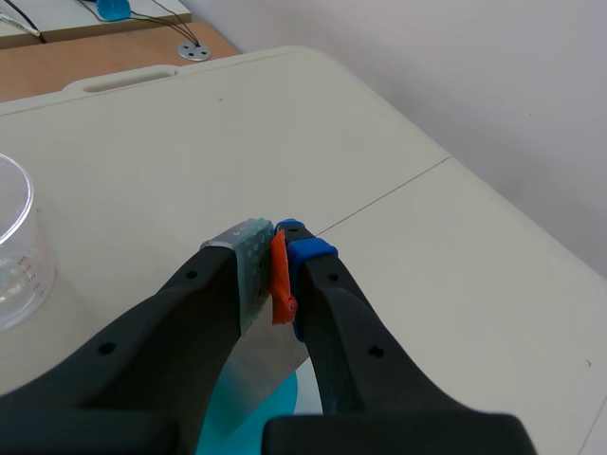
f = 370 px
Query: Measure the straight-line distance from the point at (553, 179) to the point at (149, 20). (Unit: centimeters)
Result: 88.7 cm
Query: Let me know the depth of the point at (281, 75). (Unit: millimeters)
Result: 466 mm
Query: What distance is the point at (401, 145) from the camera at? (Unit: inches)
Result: 17.2 in
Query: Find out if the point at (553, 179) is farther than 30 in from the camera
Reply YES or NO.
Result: NO
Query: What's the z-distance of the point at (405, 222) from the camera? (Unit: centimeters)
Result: 36.6 cm
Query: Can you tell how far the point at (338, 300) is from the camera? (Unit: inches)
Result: 3.2 in
